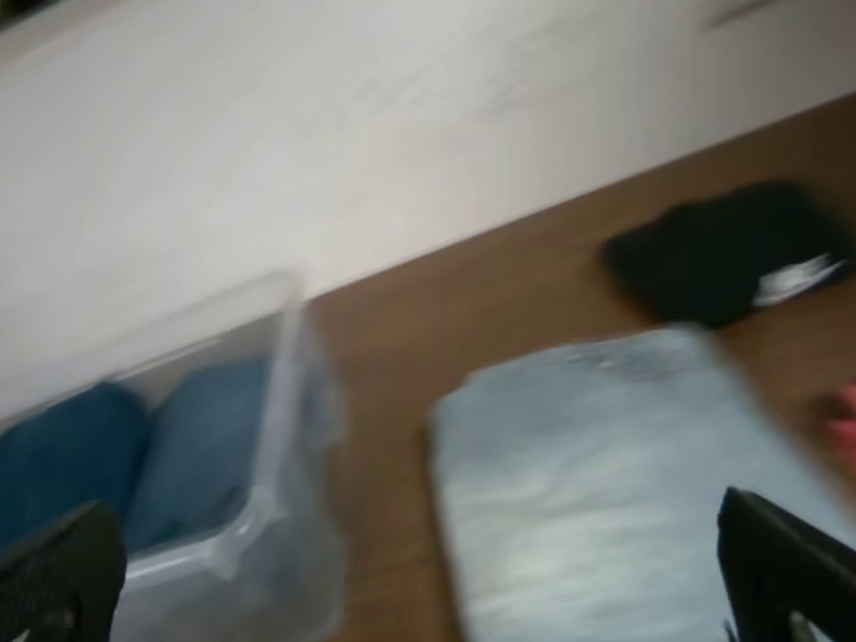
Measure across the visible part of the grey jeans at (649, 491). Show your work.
Real size ≈ 20.7 cm
Edge pixels: (442, 526), (808, 465)
Apparent size = √((808 − 442)² + (526 − 465)²) = 371 px
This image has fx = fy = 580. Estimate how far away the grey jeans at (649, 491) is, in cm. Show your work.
Depth = focal length × real size ÷ apparent size = 580 × 20.7 ÷ 371 = 32.4 cm
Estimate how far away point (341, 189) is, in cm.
66.4
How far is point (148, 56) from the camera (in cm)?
57.3
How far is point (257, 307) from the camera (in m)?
0.497
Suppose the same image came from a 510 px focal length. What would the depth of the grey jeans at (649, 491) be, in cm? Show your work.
Depth = focal length × real size ÷ apparent size = 510 × 20.7 ÷ 371 = 28.5 cm
